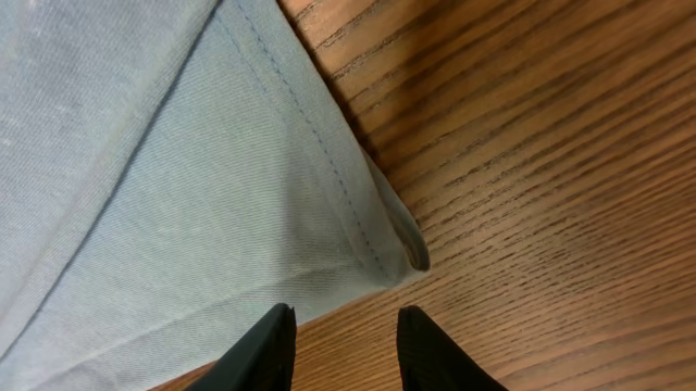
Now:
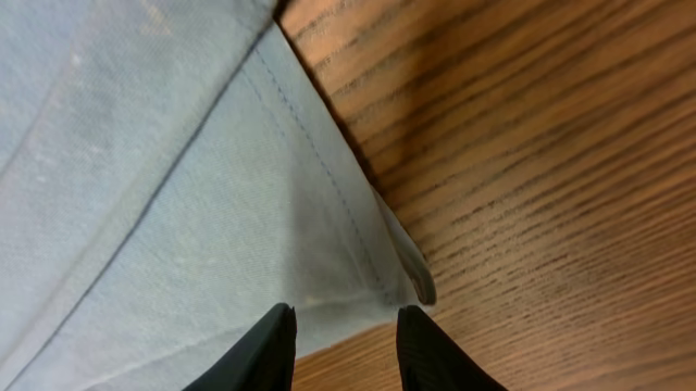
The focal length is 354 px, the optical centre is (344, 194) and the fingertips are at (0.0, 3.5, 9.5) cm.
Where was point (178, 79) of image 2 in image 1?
[147, 26]
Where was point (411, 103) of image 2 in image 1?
[403, 53]
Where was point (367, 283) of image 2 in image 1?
[357, 248]
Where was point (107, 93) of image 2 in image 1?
[67, 42]
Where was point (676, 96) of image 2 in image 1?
[687, 41]
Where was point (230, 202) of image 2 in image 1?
[210, 165]
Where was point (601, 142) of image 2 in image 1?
[605, 95]
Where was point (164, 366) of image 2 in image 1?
[152, 340]
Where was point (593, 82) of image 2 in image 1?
[598, 26]
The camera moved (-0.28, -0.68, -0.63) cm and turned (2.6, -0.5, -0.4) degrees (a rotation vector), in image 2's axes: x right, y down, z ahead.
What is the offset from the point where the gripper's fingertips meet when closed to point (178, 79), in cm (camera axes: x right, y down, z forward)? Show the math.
Same point in image 1: (147, 26)
Lens distortion: small
With the camera's turn undone = (147, 26) rotated by (-2.6, 0.5, 0.4) degrees = (156, 45)
Parallax in y = 45 − 79 = -34 px
Pixels from centre = 45 − 194 = -149 px
Depth = (focal length × move down − pixels from centre × move ahead) ÷ parallax = (354 × (-0.68) − (-149) × (-0.63)) ÷ (-34) = (-240.72 − 93.87) ÷ (-34) = -334.59 ÷ (-34) = 9.8 cm
Right of the camera = (x − centre x) × depth ÷ focal length = (178 − 344) × 9.8 ÷ 354 = -4.6 cm
Down from the camera = (y − centre y) × depth ÷ focal length = (79 − 194) × 9.8 ÷ 354 = -3.2 cm
From the fingertips = (right, down, depth) − fingertips = (-4.6, -3.2, 9.8) − (0.0, 3.5, 9.5) = (-4.6, -6.7, 0.3) cm
Between the fingers? no
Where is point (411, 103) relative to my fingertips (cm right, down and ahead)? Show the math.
Same point in image 1: (403, 53)
Lens distortion: small
With the camera's turn undone = (403, 53) rotated by (-2.6, 0.5, 0.4) degrees = (406, 72)
Parallax in y = 72 − 103 = -31 px
Pixels from centre = 72 − 194 = -122 px
Depth = (focal length × move down − pixels from centre × move ahead) ÷ parallax = (354 × (-0.68) − (-122) × (-0.63)) ÷ (-31) = (-240.72 − 76.86) ÷ (-31) = -317.58 ÷ (-31) = 10.2 cm
Right of the camera = (x − centre x) × depth ÷ focal length = (411 − 344) × 10.2 ÷ 354 = 1.9 cm
Down from the camera = (y − centre y) × depth ÷ focal length = (103 − 194) × 10.2 ÷ 354 = -2.6 cm
From the fingertips = (right, down, depth) − fingertips = (1.9, -2.6, 10.2) − (0.0, 3.5, 9.5) = (1.9, -6.1, 0.7) cm
Between the fingers? no
